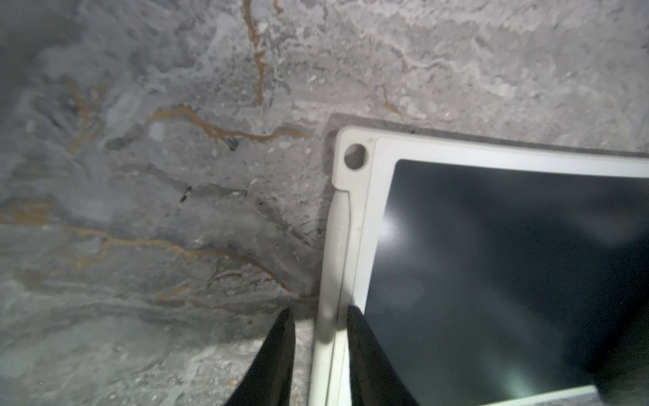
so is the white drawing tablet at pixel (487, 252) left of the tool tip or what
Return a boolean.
False
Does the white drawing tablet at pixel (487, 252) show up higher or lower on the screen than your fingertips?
Higher
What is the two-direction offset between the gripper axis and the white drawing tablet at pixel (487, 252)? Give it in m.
0.069 m to the right, 0.025 m up
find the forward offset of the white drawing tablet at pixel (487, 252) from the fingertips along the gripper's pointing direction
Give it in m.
0.011 m
